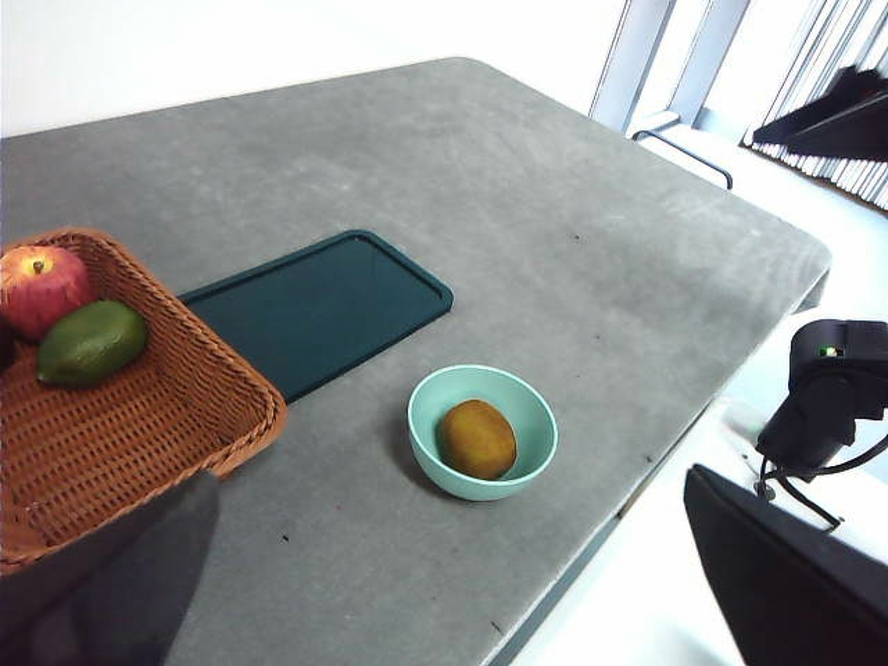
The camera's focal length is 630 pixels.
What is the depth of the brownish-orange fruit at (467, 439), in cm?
50.4
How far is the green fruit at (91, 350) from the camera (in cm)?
47.2
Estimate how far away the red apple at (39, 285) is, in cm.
50.6
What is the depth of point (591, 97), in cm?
186.6
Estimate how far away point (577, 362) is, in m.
0.648
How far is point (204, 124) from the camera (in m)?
0.853
